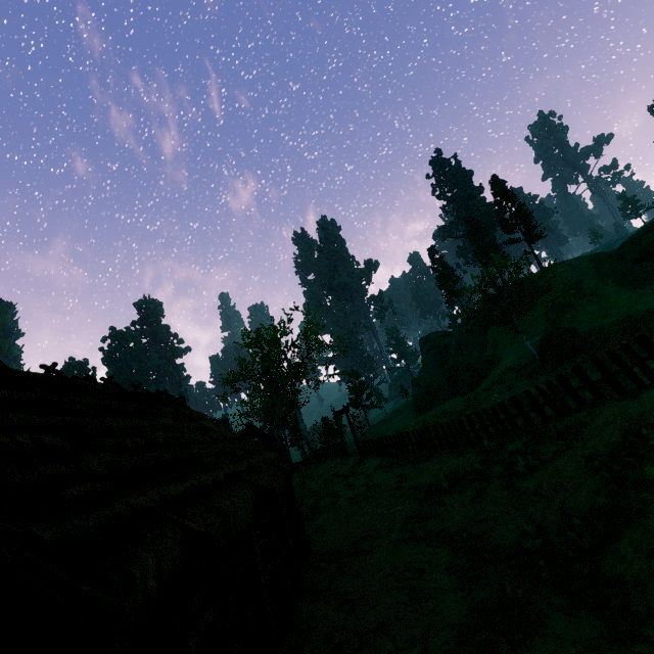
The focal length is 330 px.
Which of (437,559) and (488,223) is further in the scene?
(488,223)

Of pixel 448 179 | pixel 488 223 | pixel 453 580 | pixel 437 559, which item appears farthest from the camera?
pixel 448 179

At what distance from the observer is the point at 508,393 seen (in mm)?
26094

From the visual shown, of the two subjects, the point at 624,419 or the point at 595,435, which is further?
the point at 595,435

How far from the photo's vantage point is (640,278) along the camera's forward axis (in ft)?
106

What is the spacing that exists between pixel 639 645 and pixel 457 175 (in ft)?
283

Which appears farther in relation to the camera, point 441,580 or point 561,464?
point 561,464

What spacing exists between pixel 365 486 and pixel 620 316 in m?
30.7

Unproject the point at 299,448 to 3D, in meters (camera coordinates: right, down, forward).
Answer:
(-4.77, 21.33, 57.59)

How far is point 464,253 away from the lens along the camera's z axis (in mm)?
73188

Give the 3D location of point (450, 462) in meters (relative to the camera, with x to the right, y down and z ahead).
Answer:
(5.29, 5.82, 14.05)

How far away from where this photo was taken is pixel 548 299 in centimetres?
2806

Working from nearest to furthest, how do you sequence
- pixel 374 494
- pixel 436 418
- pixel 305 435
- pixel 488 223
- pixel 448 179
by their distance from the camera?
pixel 374 494, pixel 436 418, pixel 305 435, pixel 488 223, pixel 448 179

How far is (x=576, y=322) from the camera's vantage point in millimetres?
35062

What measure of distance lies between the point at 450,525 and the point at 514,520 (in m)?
2.43

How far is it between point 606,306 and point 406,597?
126ft

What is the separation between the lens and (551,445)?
9.90 m

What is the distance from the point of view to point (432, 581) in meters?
8.16

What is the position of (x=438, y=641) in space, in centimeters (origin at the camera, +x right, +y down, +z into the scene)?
(209, 587, 611)

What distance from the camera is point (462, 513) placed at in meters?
10.9

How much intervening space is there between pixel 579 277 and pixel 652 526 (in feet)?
136

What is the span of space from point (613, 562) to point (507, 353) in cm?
3873

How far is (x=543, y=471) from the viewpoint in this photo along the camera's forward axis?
30.7 feet
